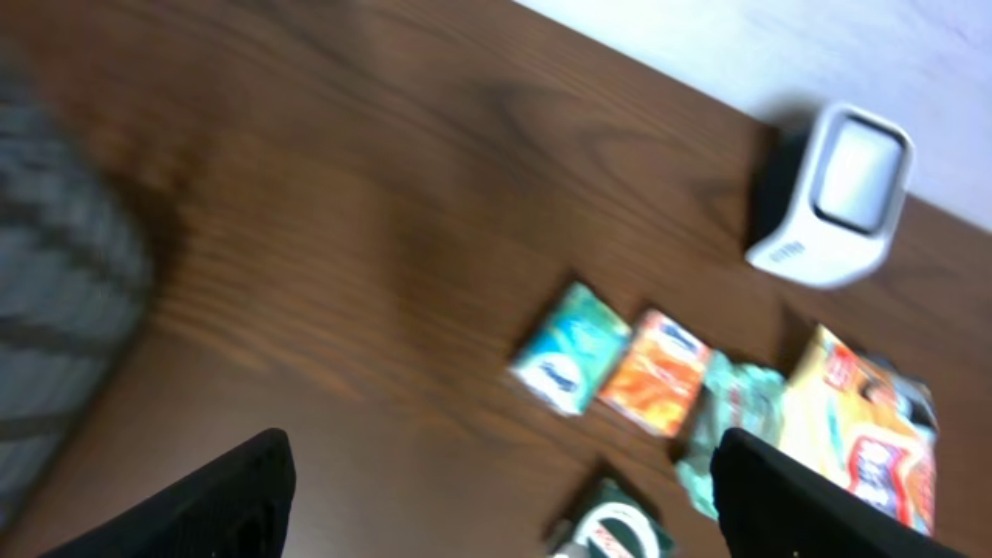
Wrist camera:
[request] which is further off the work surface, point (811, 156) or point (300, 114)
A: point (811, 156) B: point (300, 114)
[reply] A
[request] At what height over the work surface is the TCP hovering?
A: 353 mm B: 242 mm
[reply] B
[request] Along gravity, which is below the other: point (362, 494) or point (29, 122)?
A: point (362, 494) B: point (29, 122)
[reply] A
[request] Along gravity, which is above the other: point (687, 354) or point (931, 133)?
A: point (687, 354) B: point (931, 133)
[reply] B
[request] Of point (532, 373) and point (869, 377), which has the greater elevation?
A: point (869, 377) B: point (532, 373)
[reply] A
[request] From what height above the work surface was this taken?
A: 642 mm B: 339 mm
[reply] B
